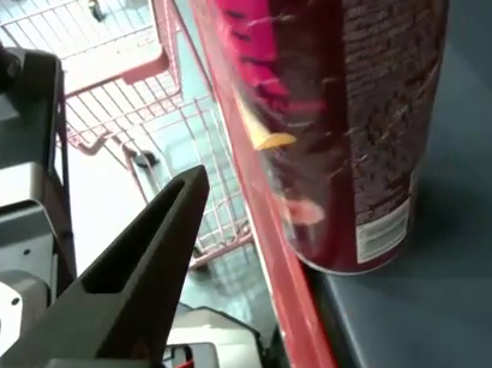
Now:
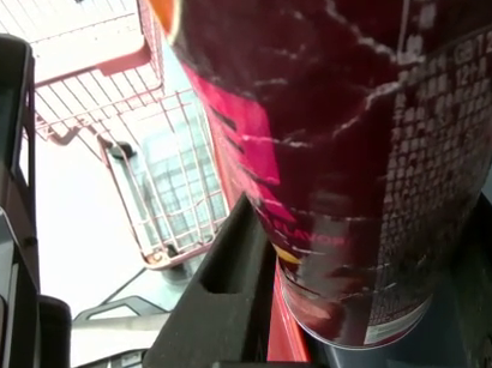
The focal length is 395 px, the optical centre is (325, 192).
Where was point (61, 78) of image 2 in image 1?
[88, 88]
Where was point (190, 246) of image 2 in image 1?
[213, 246]
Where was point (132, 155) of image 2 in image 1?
[156, 163]
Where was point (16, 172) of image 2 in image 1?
[52, 172]
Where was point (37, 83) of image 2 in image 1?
[67, 94]
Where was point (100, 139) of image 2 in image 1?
[124, 148]
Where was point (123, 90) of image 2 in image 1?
[144, 97]
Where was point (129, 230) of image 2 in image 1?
hidden
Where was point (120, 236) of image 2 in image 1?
hidden
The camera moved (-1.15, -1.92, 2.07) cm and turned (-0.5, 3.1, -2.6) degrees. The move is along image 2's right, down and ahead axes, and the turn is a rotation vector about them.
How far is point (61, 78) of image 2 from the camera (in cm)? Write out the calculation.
Match in image 1: (88, 88)
Lens distortion: small
Corrected for the turn = (88, 88) rotated by (0.5, -3.1, 2.6) degrees = (63, 69)
Shift in y = 69 - 78 = -9 px, too small to triangulate
Depth by eye ~ 57.7 cm
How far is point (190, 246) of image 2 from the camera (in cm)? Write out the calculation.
Match in image 1: (213, 246)
Lens distortion: small
Corrected for the turn = (213, 246) rotated by (0.5, -3.1, 2.6) degrees = (187, 238)
Shift in y = 238 - 246 = -8 px, too small to triangulate
Depth by eye ~ 114.6 cm
